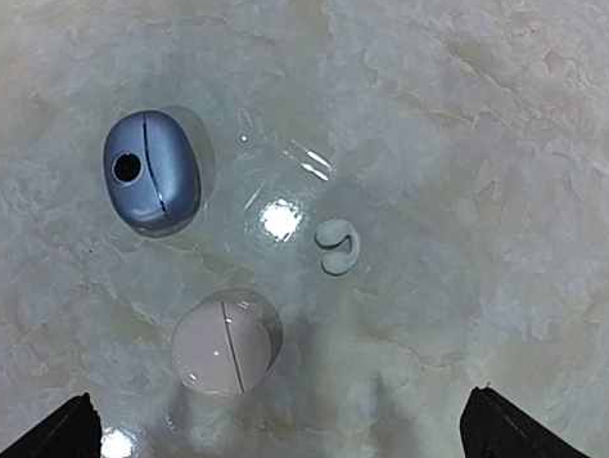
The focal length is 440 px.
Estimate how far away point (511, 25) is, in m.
0.26
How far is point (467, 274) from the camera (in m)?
0.23
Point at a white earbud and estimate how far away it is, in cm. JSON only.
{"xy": [333, 232], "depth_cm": 22.3}
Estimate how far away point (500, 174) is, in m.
0.24
